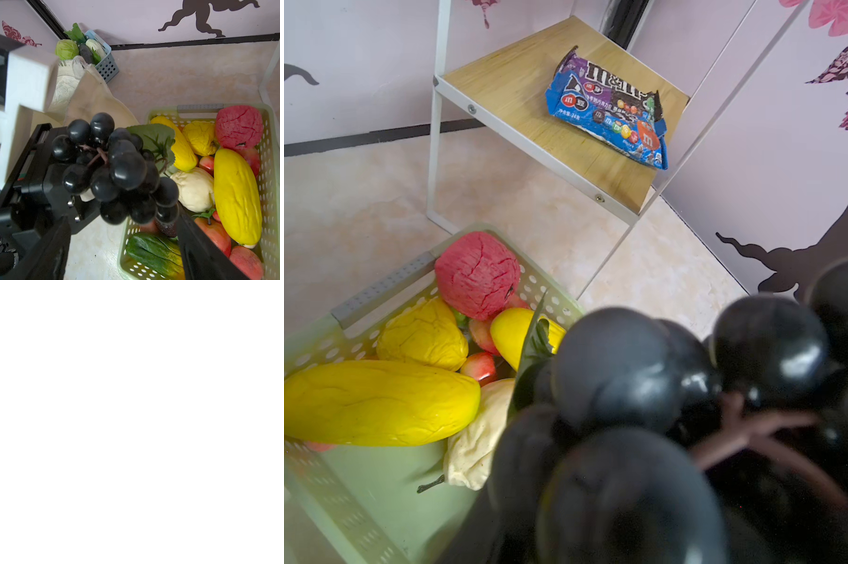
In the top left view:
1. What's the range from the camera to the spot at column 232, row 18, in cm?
41.8 cm
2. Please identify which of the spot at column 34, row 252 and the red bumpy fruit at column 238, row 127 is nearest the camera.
The spot at column 34, row 252
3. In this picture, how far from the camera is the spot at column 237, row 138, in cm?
25.5 cm
